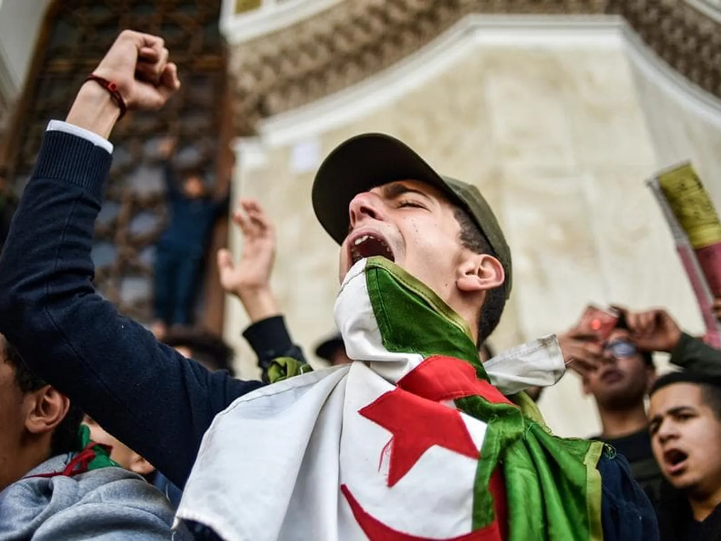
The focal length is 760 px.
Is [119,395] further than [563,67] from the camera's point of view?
No

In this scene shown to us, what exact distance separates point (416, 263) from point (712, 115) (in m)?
3.43

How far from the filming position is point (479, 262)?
131cm

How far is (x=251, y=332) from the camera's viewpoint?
1691 mm

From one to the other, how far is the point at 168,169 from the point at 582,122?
7.53ft

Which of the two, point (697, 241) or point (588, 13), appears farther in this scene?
point (588, 13)

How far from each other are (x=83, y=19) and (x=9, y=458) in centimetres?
476

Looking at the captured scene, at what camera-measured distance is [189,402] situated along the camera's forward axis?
1128 mm

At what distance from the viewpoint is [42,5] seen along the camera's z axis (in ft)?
15.9

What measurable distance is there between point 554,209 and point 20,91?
10.5ft

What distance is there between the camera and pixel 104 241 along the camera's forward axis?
14.7ft

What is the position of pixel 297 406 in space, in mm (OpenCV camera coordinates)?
(-87, 187, 1044)

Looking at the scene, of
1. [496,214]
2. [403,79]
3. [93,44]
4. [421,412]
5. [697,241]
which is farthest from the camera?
[93,44]

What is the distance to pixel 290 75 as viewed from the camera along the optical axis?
4.21m

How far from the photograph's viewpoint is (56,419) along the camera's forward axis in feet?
4.45

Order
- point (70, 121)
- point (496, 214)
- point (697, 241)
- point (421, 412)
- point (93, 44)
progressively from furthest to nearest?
1. point (93, 44)
2. point (496, 214)
3. point (697, 241)
4. point (70, 121)
5. point (421, 412)

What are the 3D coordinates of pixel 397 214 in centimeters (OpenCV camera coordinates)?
(6, -10, 132)

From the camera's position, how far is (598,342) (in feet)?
6.85

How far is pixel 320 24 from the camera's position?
415cm

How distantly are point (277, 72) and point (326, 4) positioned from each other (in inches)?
18.0

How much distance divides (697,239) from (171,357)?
4.53 feet

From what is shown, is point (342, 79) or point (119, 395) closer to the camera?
point (119, 395)

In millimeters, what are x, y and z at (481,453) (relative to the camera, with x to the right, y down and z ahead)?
(147, 222, 928)
